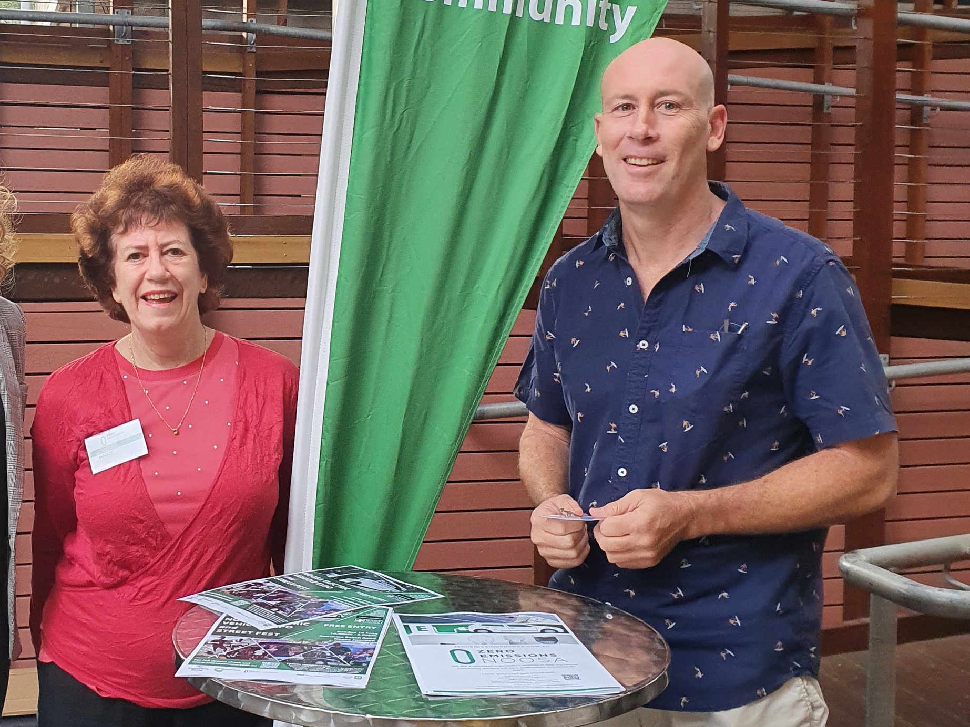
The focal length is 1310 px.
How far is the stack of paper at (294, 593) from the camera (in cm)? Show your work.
Edges: (182, 601), (438, 595)
Actual span: about 32.3 cm
Span in the image = sqrt((438 - 182)^2 + (601 - 595)^2) = 256 px
Distance from the camera = focal length * actual span / span in the image = 1310 * 32.3 / 256 = 165.3 cm
